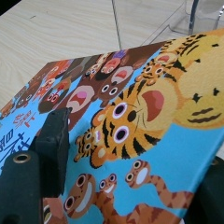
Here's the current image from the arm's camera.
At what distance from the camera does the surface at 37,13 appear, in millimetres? 434
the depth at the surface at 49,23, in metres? 0.398
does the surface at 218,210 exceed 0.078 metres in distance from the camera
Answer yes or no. No.
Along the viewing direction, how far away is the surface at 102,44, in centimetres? 32.6
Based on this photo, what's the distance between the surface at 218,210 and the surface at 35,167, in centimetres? 5.2
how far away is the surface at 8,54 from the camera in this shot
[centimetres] 36.5
